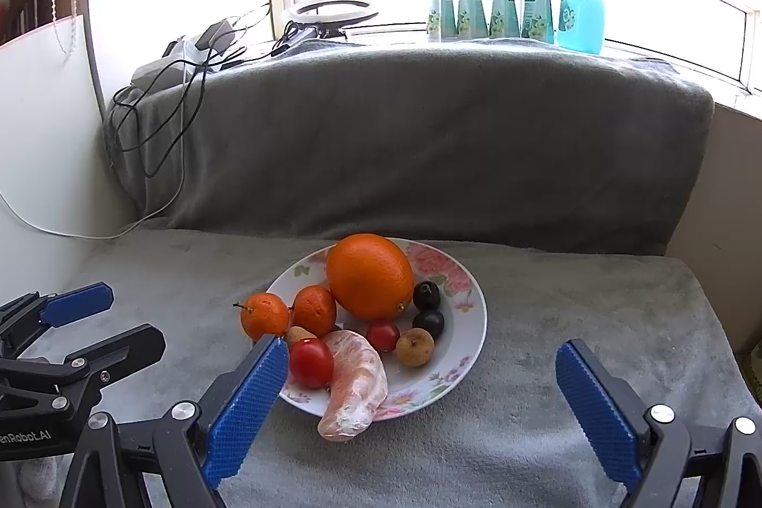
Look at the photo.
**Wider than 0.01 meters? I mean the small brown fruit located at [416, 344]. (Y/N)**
Y.

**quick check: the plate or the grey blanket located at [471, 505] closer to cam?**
Looks like the grey blanket.

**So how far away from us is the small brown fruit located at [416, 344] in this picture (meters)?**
0.231 meters or so.

